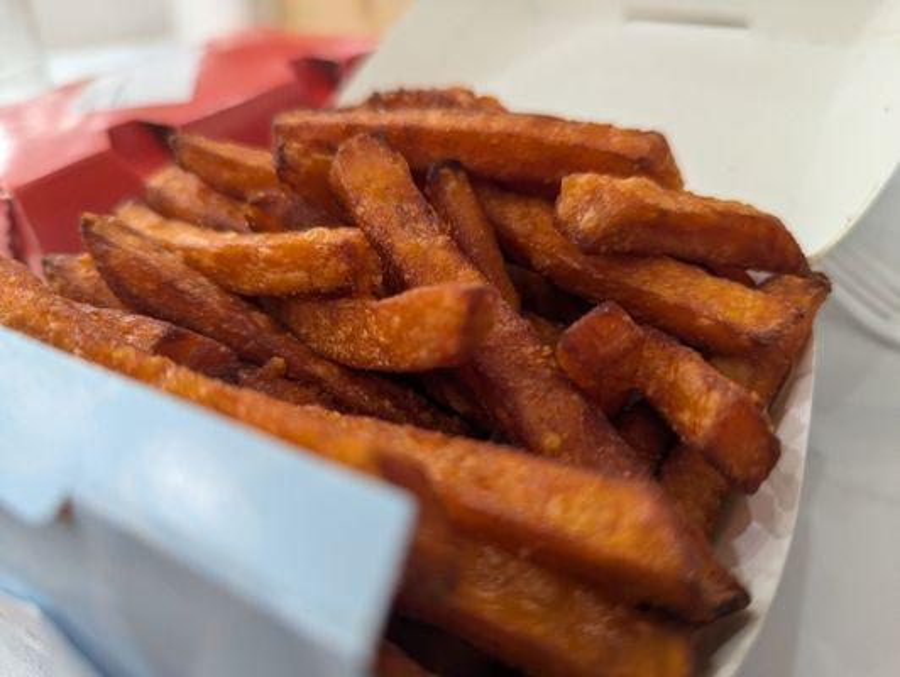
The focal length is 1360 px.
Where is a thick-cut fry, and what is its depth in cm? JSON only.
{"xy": [494, 143], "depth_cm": 24.3}
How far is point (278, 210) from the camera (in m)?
0.245
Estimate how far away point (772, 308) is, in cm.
22.7
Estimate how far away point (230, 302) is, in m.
0.237
